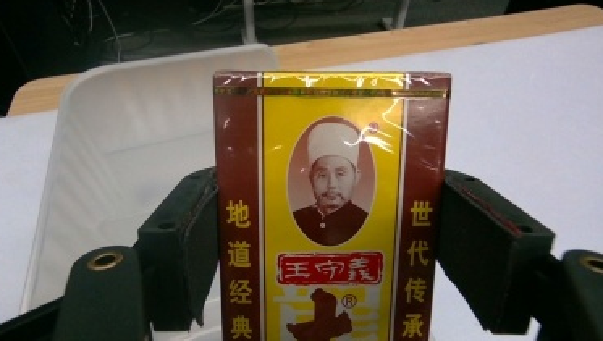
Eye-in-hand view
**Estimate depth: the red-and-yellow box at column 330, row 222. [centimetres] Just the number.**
8.8

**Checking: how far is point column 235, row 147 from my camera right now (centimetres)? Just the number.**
8.5

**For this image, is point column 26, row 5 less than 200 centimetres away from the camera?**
yes

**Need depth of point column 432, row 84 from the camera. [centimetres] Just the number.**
8.4

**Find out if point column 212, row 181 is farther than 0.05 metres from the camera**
yes

